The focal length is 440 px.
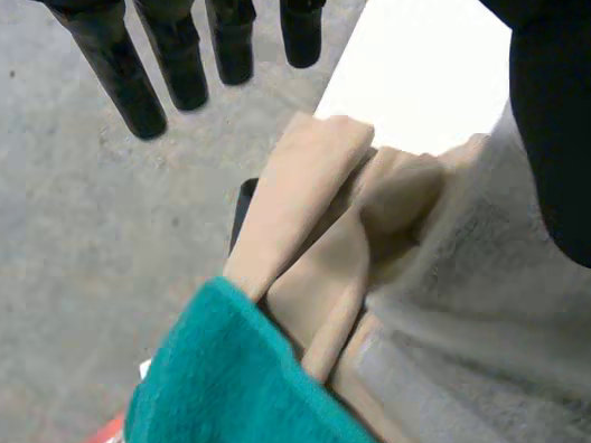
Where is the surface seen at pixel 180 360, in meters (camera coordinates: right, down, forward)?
(-0.056, 0.068, 0.216)

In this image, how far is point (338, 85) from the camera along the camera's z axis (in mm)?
540

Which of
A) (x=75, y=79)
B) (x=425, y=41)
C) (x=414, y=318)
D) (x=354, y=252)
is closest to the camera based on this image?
(x=414, y=318)

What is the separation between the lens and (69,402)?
1.696ft

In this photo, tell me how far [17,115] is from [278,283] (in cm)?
40.7

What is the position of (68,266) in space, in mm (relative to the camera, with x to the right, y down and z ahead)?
(-257, 52, 506)

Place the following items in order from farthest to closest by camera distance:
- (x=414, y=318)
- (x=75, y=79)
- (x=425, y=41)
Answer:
(x=75, y=79)
(x=425, y=41)
(x=414, y=318)

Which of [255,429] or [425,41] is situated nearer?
[255,429]

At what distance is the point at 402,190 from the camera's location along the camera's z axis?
0.700ft

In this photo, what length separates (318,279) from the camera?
21.2 cm

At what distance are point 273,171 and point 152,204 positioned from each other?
26.2cm

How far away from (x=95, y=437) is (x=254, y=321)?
1.413 feet

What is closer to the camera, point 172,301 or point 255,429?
point 255,429

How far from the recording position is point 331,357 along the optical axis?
0.585ft

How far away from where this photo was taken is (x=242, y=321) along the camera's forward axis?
22.4 cm

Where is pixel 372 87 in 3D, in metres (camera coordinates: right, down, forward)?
(0.075, -0.130, 0.425)

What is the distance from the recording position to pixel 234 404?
0.639ft

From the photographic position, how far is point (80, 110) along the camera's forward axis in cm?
49.9

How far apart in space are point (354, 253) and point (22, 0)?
1.591 ft

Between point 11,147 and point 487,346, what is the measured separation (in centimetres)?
51.4

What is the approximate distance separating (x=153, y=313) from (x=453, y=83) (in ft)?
1.401

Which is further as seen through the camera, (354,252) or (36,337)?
(36,337)

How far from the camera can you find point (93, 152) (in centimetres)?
50.6
